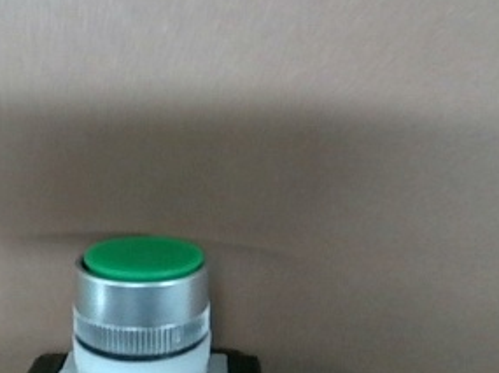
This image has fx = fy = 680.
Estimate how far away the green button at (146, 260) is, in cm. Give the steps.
Real size ≈ 2.4 cm
Edges: (83, 260), (203, 260)
Apparent size = 203 - 83 = 120 px
Distance from the camera = focal length × real size / apparent size = 680 × 2.4 / 120 = 13.6 cm
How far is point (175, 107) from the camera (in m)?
0.15
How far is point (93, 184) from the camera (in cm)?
14.9
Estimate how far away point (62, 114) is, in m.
0.15
